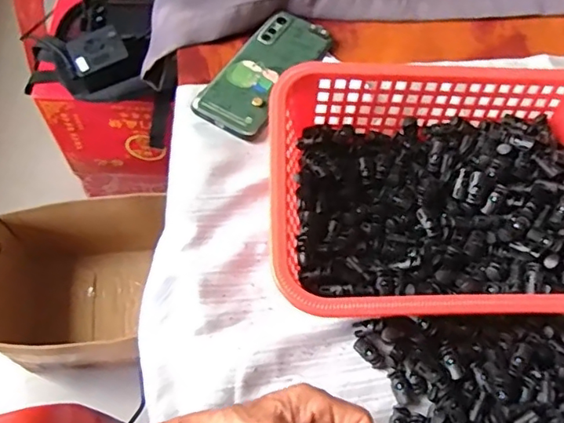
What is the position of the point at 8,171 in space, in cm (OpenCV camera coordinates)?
(-56.2, -8.0, 114.4)

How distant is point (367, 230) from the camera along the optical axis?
1.503 ft

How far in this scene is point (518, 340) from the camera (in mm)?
422

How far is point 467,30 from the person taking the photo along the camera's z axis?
24.13 inches

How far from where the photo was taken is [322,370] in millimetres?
433

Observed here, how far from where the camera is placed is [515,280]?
1.392 feet

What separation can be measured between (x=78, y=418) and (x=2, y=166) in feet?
2.707

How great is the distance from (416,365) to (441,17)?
0.390 metres

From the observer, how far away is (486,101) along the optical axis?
1.630 feet

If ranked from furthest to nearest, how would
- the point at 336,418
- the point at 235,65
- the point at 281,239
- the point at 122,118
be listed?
the point at 122,118 → the point at 235,65 → the point at 281,239 → the point at 336,418

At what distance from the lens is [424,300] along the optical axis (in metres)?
0.394

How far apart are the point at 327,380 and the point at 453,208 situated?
183 millimetres

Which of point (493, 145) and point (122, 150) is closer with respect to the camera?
point (493, 145)

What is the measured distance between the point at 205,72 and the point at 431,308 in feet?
1.082

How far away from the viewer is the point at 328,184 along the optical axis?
469mm

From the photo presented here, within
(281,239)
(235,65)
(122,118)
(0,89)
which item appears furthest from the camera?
(0,89)

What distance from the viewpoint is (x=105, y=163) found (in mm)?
932

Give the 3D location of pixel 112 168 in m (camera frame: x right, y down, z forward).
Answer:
(-0.287, -0.072, 0.945)

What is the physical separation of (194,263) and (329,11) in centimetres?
31.9

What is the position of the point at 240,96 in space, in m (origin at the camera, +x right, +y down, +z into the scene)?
(-0.040, -0.110, 0.542)

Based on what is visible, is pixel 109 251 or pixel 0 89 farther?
pixel 0 89

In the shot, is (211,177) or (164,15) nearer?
(211,177)

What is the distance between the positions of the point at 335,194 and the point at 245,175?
90 millimetres
